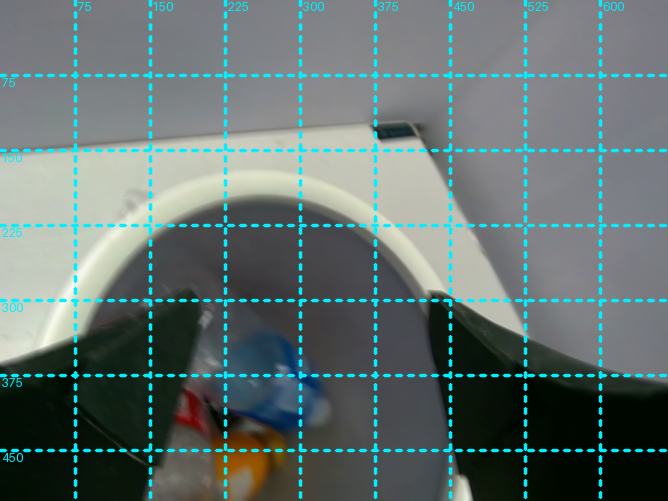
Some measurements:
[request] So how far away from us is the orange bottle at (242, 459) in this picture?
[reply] Looks like 307 millimetres.
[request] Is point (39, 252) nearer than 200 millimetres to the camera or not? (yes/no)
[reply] No.
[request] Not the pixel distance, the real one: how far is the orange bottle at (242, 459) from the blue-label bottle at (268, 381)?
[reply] My estimate is 60 millimetres.
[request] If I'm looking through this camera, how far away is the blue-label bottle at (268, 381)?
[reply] Approximately 332 millimetres.
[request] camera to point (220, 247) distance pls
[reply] 283 millimetres.
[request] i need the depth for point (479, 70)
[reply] Approximately 743 millimetres.
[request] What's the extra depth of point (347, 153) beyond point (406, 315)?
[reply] It's 399 millimetres farther away.
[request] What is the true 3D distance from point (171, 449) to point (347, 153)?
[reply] It comes to 553 millimetres.
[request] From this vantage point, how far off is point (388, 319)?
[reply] It's about 319 millimetres away.
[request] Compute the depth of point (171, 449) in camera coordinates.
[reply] Approximately 257 millimetres.
